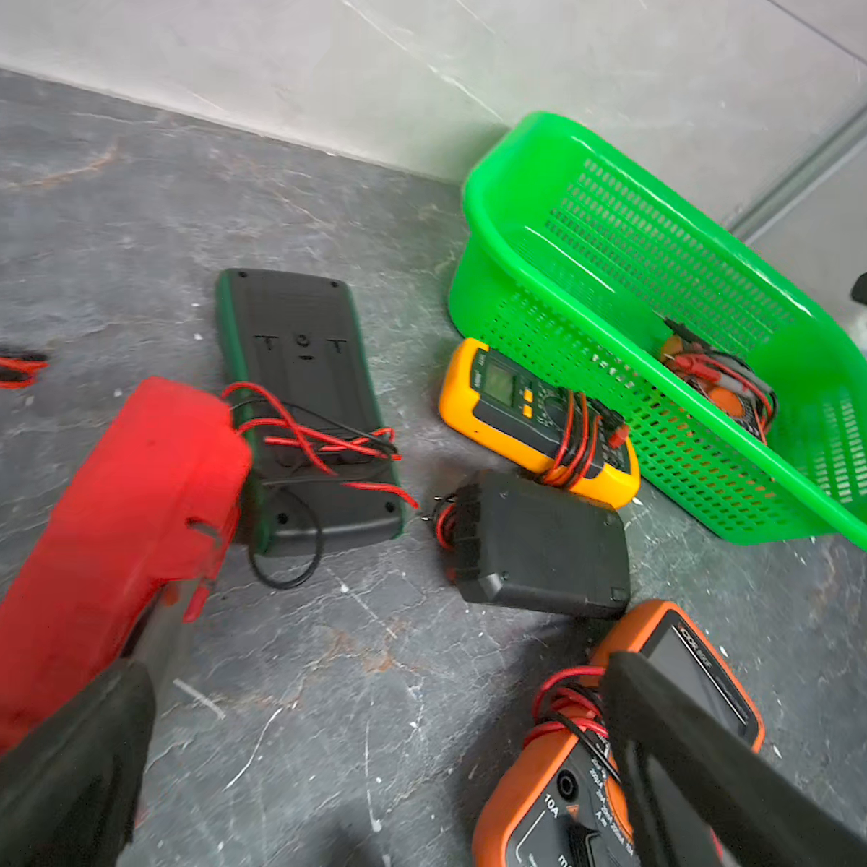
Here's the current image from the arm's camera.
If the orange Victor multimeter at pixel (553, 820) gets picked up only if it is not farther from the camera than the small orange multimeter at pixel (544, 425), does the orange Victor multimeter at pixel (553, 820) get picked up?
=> Yes.
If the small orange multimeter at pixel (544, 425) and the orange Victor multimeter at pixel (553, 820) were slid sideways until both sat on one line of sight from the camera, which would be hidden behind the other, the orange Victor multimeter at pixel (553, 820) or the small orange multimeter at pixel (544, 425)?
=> The small orange multimeter.
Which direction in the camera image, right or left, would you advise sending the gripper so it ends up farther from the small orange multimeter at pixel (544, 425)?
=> Left.
